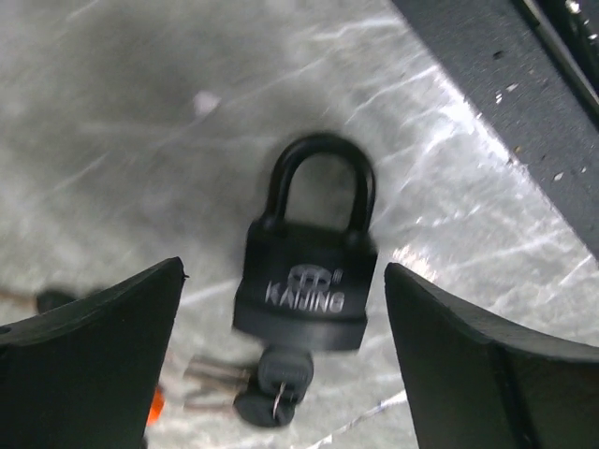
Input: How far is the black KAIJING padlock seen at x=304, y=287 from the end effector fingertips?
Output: roughly 0.5 in
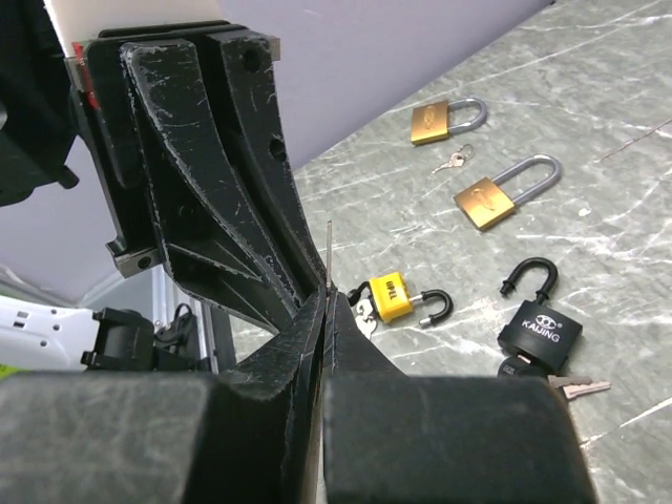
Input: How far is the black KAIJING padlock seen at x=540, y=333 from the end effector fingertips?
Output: roughly 10.8 in
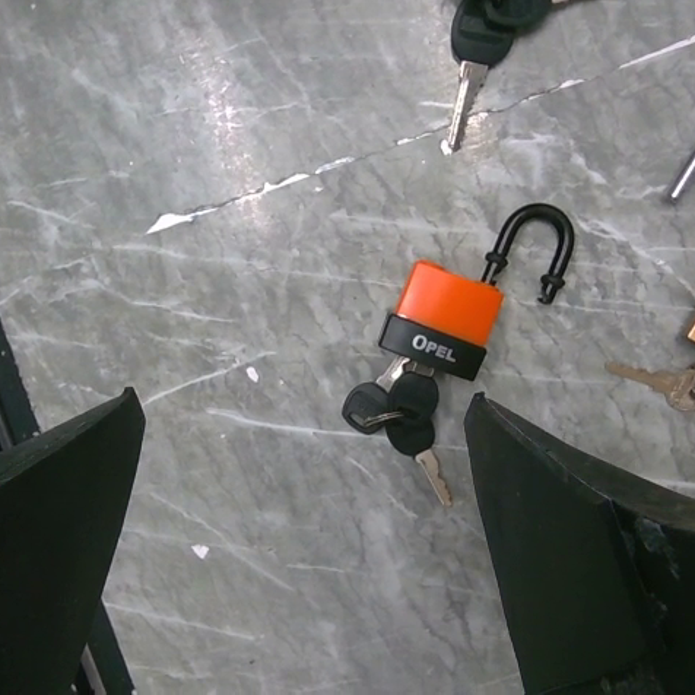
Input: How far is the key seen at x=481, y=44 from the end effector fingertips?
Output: roughly 7.3 in
